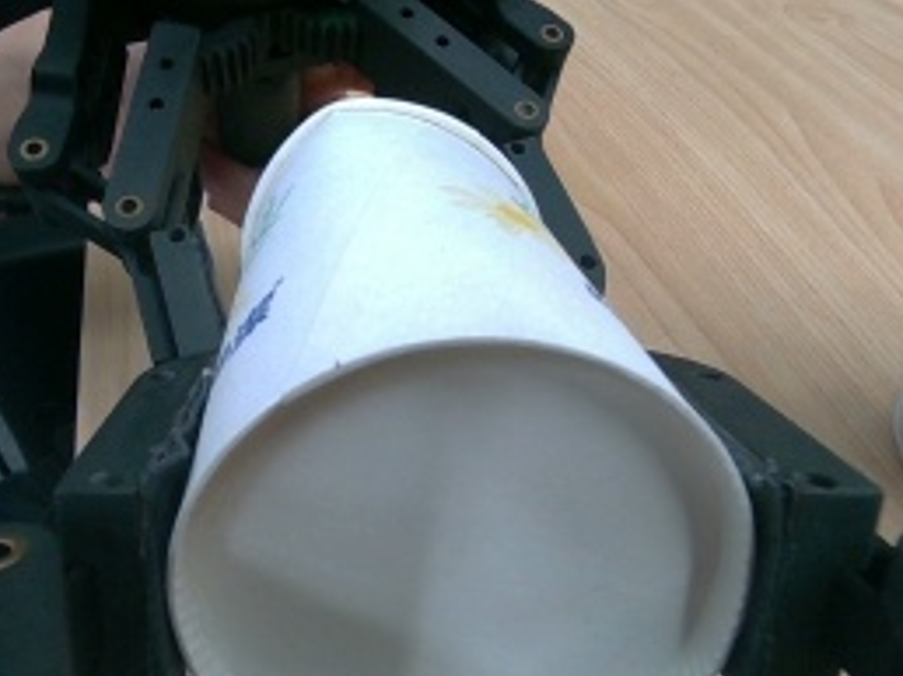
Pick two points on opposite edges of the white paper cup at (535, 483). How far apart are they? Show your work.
Physical span ≈ 5.3 cm
Endpoints: (207, 406), (749, 533)
Span in the image = √((749 - 207)² + (533 - 406)²) = 557 px
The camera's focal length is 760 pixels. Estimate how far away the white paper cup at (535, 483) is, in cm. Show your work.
Distance = focal length · physical span / span in the image = 760 · 5.3 / 557 = 7.2 cm
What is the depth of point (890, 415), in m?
0.23
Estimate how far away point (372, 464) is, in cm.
7.0
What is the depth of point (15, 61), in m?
0.27
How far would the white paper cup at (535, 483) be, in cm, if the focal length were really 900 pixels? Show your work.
Distance = focal length · physical span / span in the image = 900 · 5.3 / 557 = 8.6 cm
